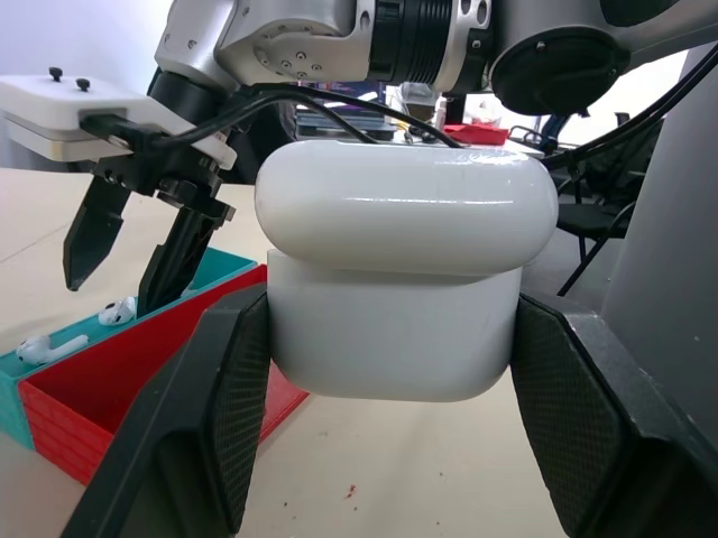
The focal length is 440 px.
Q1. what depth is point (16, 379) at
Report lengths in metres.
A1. 0.181 m.

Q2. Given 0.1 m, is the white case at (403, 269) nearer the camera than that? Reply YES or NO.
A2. YES.

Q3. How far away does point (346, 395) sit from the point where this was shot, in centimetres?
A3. 9.1 cm.

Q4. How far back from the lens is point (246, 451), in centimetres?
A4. 7.5 cm.

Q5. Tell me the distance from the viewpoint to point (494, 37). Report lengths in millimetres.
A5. 241 mm.

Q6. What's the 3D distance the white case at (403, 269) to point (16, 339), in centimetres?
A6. 27.9 cm.

